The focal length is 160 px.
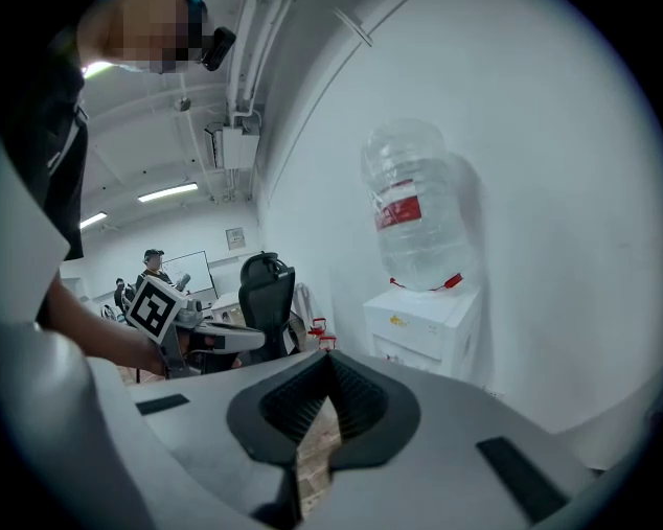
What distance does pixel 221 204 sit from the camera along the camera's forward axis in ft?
10.052

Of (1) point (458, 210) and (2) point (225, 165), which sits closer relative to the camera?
(1) point (458, 210)

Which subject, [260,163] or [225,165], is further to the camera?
[260,163]

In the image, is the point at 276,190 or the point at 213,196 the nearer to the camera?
the point at 276,190

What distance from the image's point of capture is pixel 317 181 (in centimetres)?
109.2

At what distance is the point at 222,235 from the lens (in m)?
3.075

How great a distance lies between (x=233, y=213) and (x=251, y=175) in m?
1.026

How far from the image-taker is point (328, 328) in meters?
1.425

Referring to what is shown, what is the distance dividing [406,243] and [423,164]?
0.198 meters

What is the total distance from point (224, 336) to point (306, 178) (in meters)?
1.327

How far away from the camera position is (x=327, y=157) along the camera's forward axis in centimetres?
92.9

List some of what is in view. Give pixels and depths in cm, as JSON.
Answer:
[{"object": "dispenser", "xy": [425, 319], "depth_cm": 31.3}]

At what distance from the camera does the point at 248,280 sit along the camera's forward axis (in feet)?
2.109

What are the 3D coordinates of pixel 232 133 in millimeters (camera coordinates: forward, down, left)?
(1447, -1648, 1228)

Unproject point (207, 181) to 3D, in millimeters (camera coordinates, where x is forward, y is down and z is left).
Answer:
(2239, -1522, 2235)

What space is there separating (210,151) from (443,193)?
278.7 centimetres

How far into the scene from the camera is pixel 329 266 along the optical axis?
1.187 m

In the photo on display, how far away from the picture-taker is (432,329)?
29.9cm
